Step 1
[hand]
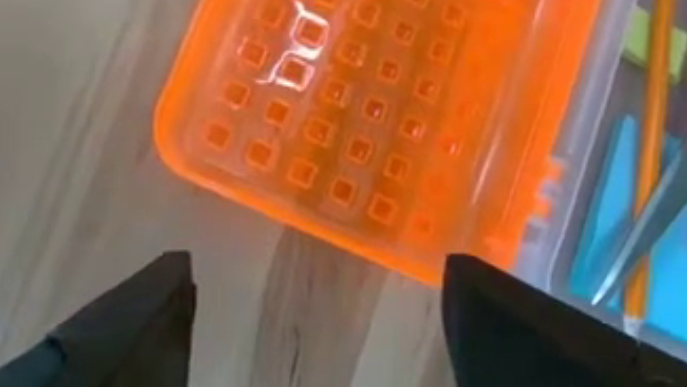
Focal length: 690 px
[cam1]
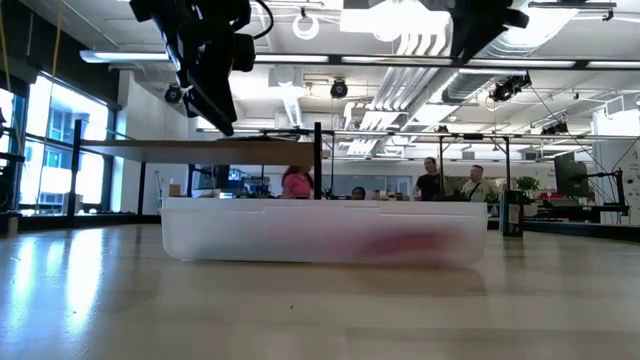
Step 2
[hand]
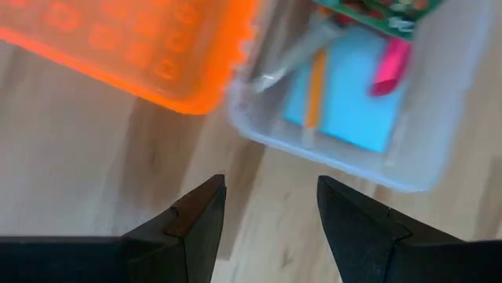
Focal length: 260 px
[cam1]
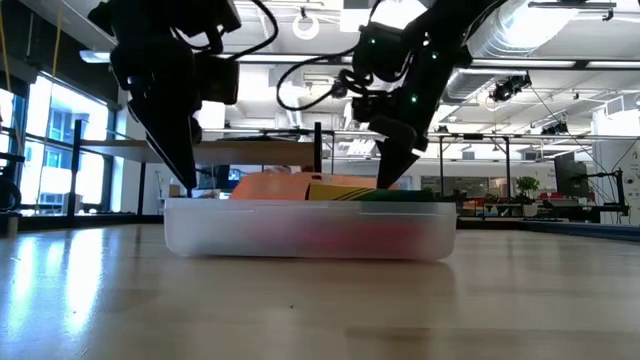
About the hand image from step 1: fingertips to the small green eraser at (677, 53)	25 cm
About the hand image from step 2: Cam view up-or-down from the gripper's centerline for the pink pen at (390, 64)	Up
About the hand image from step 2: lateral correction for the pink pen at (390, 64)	Right
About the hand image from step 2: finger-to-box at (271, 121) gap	7 cm
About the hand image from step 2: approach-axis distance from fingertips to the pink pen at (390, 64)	8 cm
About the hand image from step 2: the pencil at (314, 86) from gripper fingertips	9 cm
